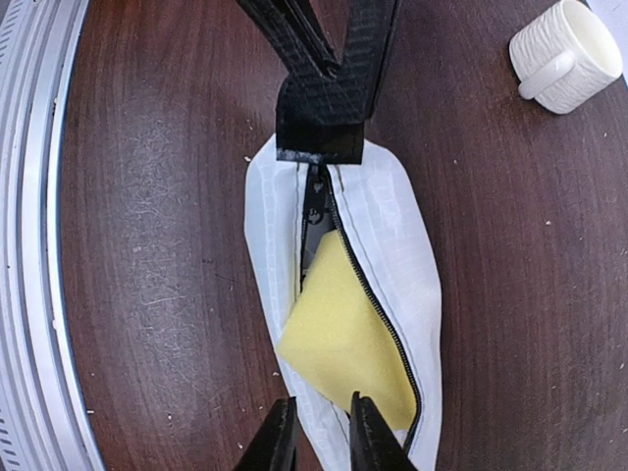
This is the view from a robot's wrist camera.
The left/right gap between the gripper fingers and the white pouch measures 0.020 m right.
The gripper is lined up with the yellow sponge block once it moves 0.005 m right and 0.008 m up.
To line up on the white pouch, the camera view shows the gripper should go up.
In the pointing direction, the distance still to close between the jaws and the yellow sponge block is 0.024 m.
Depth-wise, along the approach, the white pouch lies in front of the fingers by 0.055 m.
